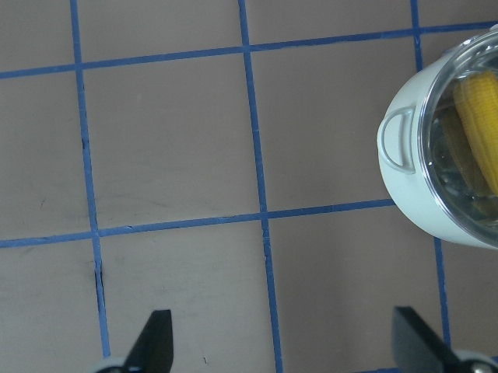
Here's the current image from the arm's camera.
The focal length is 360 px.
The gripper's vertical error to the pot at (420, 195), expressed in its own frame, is 24 millimetres up.
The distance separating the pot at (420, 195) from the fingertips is 292 millimetres.
